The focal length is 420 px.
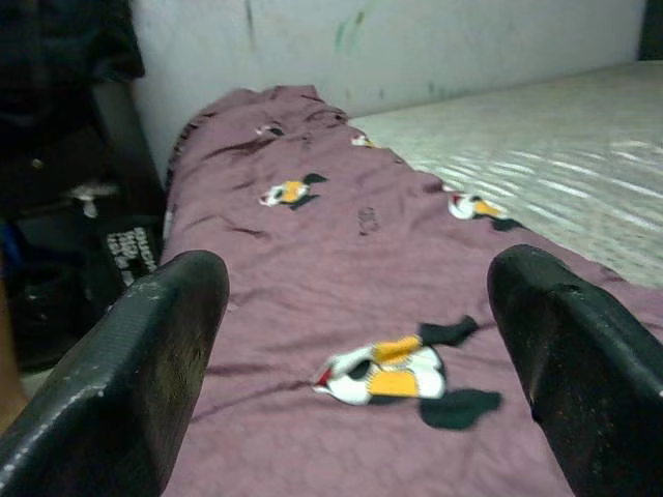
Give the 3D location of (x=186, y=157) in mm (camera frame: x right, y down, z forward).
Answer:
(-364, -225, 1038)

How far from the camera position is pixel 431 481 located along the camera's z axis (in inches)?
9.09

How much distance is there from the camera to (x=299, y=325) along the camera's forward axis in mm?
384

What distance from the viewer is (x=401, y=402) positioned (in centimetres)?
28.9

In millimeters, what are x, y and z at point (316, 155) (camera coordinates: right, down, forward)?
(-39, -202, 916)

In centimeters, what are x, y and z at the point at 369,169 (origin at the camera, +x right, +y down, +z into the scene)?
(6.6, -14.9, 78.8)

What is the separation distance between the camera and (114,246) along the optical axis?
1.007m

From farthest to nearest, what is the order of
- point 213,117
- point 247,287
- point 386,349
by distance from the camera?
1. point 213,117
2. point 247,287
3. point 386,349

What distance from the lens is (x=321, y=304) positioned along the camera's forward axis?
16.25 inches

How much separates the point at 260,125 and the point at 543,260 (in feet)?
3.696

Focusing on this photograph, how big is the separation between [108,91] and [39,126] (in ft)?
0.607

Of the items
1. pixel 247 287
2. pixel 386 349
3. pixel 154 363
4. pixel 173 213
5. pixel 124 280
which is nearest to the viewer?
pixel 154 363

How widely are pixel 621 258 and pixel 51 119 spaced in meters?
1.058

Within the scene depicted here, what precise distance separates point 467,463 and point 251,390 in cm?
16.5

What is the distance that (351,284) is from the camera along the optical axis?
442mm

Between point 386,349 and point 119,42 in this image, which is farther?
point 119,42

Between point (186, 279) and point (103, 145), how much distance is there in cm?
103.8

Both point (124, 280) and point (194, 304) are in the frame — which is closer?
point (194, 304)

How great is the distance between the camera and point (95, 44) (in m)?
0.872

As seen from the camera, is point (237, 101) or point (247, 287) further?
point (237, 101)

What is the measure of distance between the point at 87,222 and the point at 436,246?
0.889m

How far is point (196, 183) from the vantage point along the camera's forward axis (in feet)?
2.828

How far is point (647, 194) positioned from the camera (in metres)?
0.577
